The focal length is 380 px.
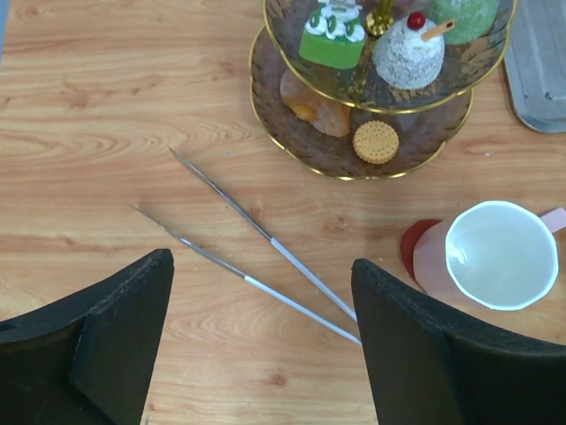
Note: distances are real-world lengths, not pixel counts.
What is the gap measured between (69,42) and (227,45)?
0.20m

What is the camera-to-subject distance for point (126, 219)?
0.41 m

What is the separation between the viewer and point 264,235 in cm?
40.8

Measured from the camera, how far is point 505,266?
32.8 centimetres

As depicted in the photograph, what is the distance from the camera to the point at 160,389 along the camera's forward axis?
0.38m

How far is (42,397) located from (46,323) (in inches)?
0.65

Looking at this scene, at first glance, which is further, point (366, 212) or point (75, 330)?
point (366, 212)

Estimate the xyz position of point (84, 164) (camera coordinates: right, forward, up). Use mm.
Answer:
(-230, 429, 56)

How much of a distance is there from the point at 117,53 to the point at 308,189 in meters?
0.29

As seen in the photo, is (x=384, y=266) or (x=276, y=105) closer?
(x=384, y=266)

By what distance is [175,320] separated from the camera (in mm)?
393

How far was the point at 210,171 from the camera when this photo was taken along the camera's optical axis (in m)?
0.43

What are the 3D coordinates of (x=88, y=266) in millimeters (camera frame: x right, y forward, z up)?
(-212, 405, -59)

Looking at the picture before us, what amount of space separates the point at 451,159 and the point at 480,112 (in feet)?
0.22

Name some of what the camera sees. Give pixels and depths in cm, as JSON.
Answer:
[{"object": "red cherry", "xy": [416, 20], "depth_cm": 29.4}, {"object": "green cake", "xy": [331, 36], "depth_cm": 29.3}, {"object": "stand", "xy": [422, 136], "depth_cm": 41.7}]

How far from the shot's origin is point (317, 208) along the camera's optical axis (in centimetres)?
41.7

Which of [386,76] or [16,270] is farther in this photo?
[16,270]

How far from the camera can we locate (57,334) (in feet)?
0.22
